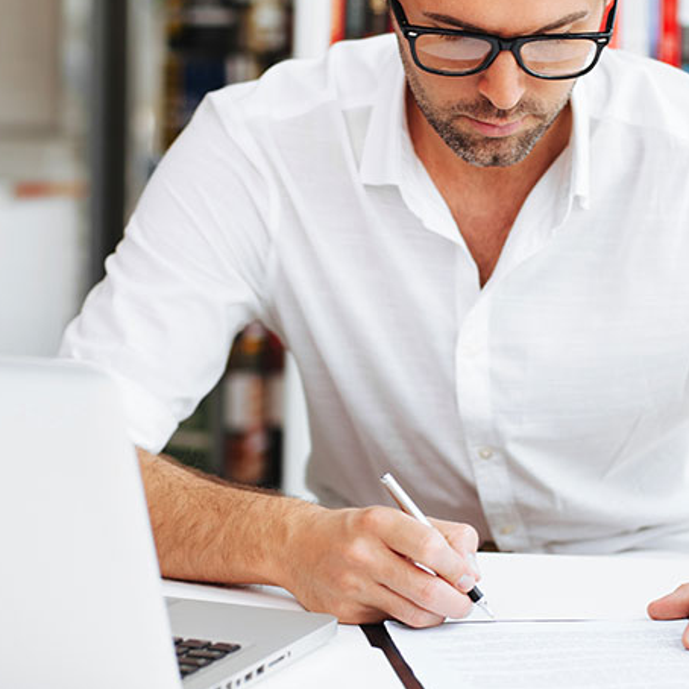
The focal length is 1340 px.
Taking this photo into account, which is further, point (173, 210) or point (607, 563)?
point (173, 210)

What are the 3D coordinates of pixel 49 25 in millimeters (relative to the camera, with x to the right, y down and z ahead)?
(-1122, -1216, 5109)

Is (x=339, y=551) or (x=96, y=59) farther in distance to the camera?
(x=96, y=59)

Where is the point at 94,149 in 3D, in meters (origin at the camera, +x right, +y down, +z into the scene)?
(-0.83, -0.65, 4.48)

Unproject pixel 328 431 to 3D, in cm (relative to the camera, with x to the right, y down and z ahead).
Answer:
(-2, 11, 164)

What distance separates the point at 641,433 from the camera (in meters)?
1.56

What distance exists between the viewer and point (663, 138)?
4.91ft

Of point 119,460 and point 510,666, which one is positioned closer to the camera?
point 119,460

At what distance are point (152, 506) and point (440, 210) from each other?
482mm

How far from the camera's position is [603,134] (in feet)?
4.93

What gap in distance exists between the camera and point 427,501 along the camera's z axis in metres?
1.60

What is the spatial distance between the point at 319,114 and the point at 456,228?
223mm

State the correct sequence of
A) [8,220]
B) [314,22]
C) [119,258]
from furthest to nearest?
[8,220], [314,22], [119,258]

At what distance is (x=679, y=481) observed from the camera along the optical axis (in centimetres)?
159

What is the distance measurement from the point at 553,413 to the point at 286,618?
0.60m

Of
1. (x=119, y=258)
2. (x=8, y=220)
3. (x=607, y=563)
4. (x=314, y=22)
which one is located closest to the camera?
(x=607, y=563)

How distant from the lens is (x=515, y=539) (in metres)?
1.56

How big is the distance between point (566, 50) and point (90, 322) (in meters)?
0.58

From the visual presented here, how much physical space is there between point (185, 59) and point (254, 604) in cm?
245

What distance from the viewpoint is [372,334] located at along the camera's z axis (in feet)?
5.07

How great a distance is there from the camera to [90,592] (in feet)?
2.58

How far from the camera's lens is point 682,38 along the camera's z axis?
237 centimetres

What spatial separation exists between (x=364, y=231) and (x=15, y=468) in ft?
2.67
